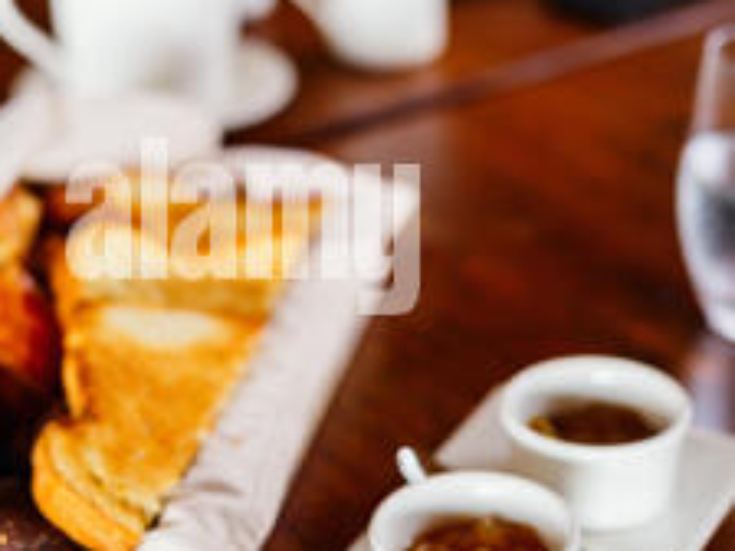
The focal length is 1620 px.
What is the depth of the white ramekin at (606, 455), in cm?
67.2
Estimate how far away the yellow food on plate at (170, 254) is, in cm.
80.9
